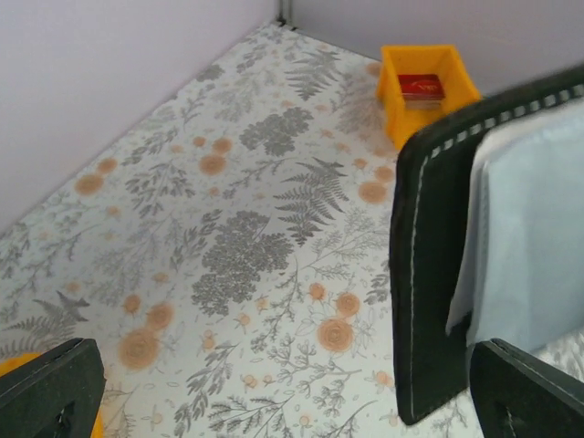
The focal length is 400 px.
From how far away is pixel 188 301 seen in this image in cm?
46.6

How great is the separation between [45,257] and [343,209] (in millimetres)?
397

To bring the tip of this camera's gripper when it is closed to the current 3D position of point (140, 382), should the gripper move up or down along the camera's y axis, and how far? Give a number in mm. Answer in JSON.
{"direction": "down", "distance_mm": 140}

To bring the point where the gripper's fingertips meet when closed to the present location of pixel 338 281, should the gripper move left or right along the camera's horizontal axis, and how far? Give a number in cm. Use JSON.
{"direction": "right", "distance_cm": 5.8}

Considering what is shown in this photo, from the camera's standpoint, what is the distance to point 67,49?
48.3 cm

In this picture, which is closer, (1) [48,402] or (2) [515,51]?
(1) [48,402]

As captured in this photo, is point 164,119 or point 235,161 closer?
point 235,161

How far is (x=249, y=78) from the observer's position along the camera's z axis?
71.0cm

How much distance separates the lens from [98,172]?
577 millimetres

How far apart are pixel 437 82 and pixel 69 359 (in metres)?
0.702

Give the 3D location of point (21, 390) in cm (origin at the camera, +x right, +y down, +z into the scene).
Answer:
(-4.6, 2.9, 6.6)

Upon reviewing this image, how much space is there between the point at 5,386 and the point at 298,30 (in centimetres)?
88.2

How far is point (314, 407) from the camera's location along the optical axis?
40.5 cm

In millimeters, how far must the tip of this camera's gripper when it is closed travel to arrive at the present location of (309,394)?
350

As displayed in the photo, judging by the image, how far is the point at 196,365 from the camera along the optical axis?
42.5 cm

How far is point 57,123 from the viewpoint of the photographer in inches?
20.33

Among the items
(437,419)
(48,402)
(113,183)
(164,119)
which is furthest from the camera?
(164,119)

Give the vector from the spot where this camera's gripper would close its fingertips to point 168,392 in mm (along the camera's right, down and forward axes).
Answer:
(-129, 148, 313)

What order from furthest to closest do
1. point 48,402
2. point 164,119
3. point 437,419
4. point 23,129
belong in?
1. point 164,119
2. point 23,129
3. point 437,419
4. point 48,402

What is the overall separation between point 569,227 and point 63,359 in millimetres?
116

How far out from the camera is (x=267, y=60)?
740 millimetres

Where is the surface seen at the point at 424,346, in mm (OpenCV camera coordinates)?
(32, 31, 97)

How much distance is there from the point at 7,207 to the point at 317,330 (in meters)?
0.434

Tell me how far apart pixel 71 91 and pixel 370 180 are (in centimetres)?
42.7

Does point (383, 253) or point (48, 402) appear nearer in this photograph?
point (48, 402)

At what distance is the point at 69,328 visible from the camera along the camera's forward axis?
44.4 cm

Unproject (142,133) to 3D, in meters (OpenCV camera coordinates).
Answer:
(-0.240, -0.137, 0.625)
